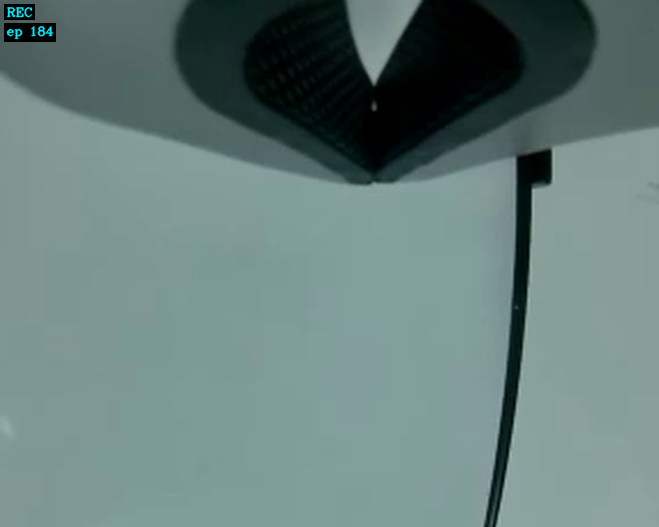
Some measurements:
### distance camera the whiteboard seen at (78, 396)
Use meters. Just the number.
0.158

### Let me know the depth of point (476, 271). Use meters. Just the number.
0.260

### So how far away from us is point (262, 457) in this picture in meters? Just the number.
0.193

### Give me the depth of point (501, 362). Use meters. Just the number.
0.270

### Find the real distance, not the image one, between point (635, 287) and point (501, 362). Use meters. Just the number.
0.359

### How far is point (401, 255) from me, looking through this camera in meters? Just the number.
0.234

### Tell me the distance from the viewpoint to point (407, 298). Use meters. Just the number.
0.235

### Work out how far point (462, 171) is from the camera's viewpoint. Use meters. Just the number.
0.257

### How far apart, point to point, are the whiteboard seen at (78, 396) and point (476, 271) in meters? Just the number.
0.280

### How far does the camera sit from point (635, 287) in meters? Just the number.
0.420

